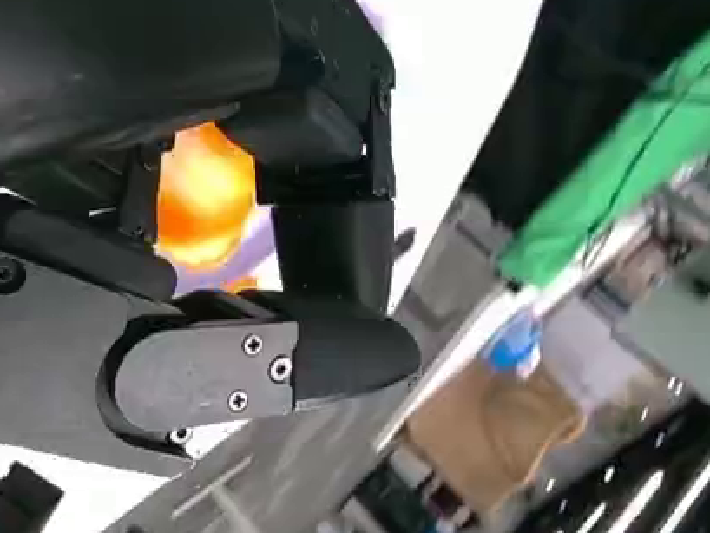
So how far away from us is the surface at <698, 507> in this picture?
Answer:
512 cm
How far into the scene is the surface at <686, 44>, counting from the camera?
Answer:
69 cm
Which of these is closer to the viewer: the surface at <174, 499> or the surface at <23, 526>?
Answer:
the surface at <23, 526>
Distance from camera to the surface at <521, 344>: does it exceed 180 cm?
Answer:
no
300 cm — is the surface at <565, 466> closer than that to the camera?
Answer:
no
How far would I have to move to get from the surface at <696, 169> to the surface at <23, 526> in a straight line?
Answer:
166 cm
